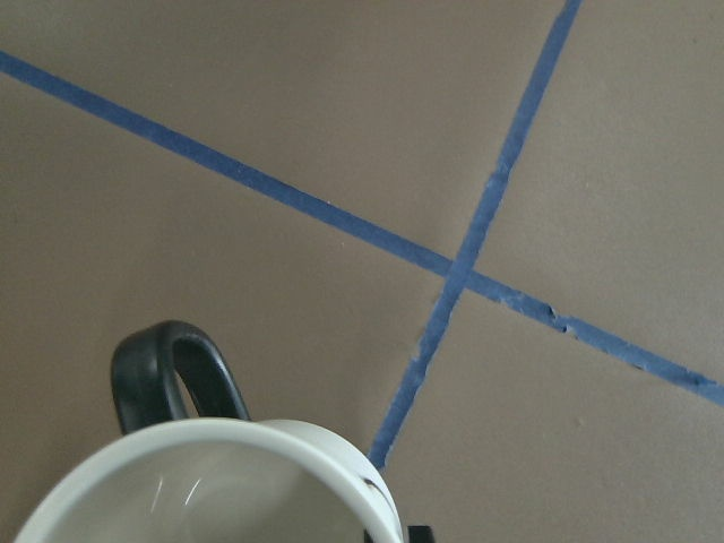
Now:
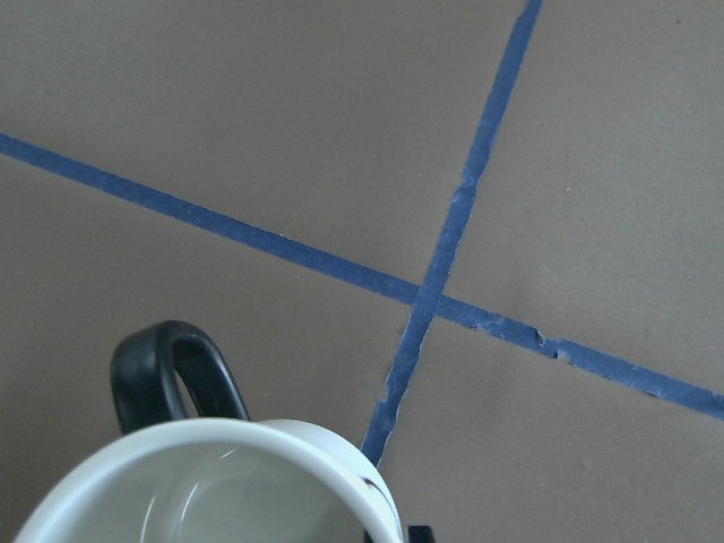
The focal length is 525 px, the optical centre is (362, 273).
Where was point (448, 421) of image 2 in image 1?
[470, 380]
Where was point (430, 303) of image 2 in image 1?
[461, 277]
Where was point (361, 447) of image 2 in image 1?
[394, 397]
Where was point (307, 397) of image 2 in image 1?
[348, 352]
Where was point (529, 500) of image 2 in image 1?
[533, 448]
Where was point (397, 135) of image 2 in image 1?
[440, 117]
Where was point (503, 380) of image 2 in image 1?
[519, 348]
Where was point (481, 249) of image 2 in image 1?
[508, 231]
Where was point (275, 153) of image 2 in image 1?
[325, 123]
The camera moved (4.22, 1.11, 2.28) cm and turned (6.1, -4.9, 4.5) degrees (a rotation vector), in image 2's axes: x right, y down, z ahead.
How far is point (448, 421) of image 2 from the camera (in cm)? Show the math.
In image 1: (470, 380)
Lens distortion: small
With the camera's turn undone = (470, 380) rotated by (-6.1, 4.9, -4.5) degrees = (532, 432)
Shift in x = 532 - 448 = 84 px
Pixels from centre = 532 - 362 = 170 px
Depth = (focal length * move right - pixels from centre * move ahead) / shift = (525 * 4.22 - 170 * 2.28) / 84 = (2215.5 - 387.6) / 84 = 1827.9 / 84 = 21.8 cm
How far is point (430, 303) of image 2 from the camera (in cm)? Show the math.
In image 1: (461, 277)
Lens distortion: small
With the camera's turn undone = (461, 277) rotated by (-6.1, 4.9, -4.5) degrees = (511, 324)
Shift in x = 511 - 430 = 81 px
Pixels from centre = 511 - 362 = 149 px
Depth = (focal length * move right - pixels from centre * move ahead) / shift = (525 * 4.22 - 149 * 2.28) / 81 = (2215.5 - 339.72) / 81 = 1875.78 / 81 = 23.2 cm
